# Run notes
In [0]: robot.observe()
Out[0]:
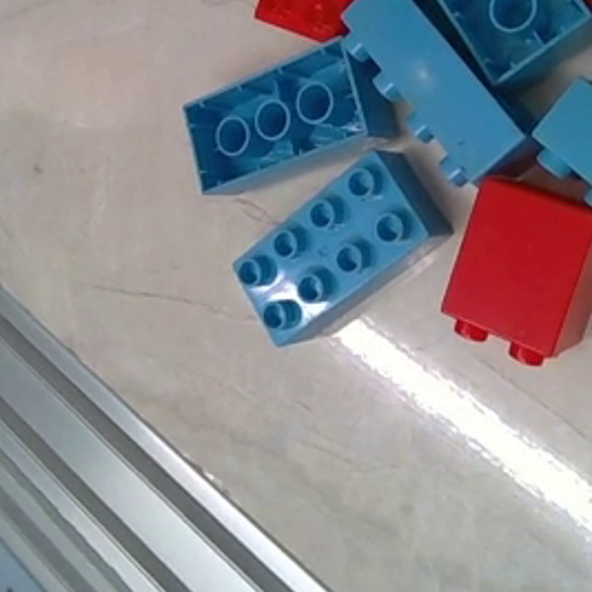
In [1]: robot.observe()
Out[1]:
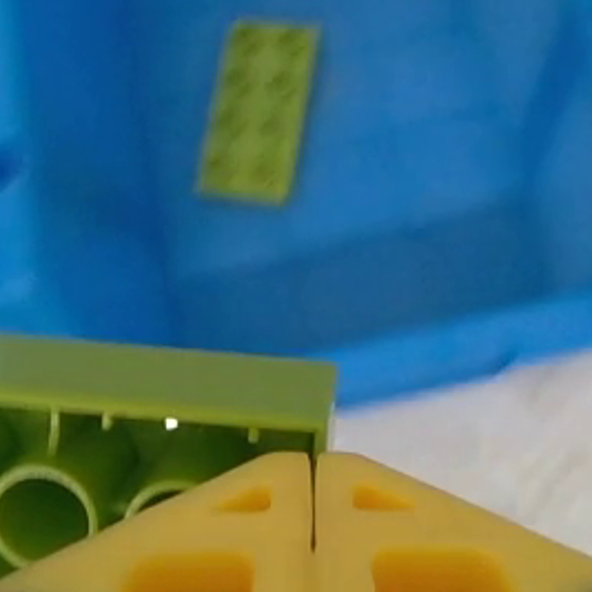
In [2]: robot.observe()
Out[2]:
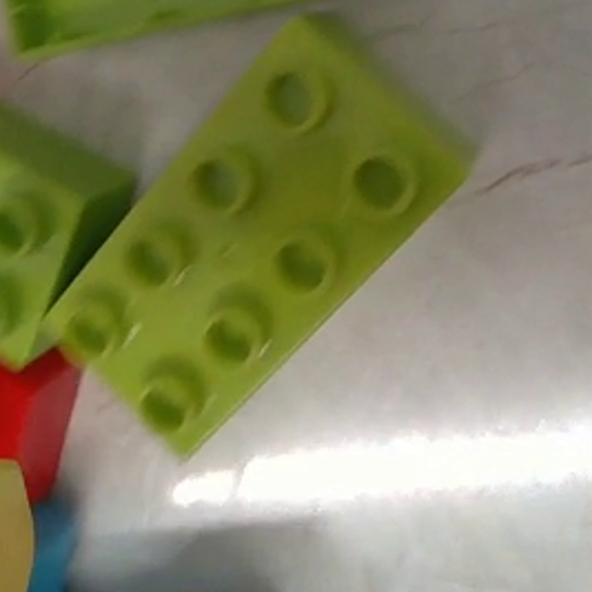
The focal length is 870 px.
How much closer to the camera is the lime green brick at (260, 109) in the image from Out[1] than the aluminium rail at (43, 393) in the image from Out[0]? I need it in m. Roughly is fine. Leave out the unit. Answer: 0.05
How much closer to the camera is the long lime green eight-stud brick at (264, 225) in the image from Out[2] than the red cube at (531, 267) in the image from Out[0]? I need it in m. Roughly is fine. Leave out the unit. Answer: 0.10
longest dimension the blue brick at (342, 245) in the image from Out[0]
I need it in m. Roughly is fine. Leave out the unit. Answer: 0.07
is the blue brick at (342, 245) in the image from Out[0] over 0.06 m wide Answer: No
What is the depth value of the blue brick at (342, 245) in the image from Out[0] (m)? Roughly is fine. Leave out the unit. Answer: 0.26
